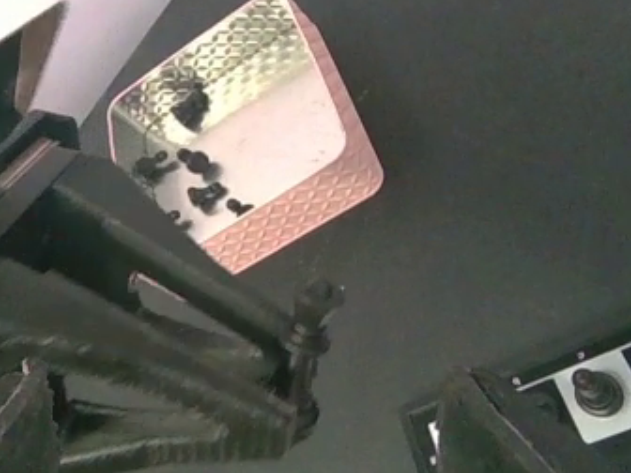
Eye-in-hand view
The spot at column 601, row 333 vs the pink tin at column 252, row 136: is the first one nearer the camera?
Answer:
yes
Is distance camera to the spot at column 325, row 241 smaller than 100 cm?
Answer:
yes
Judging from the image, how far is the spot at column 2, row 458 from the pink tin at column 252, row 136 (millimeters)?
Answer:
~480 mm
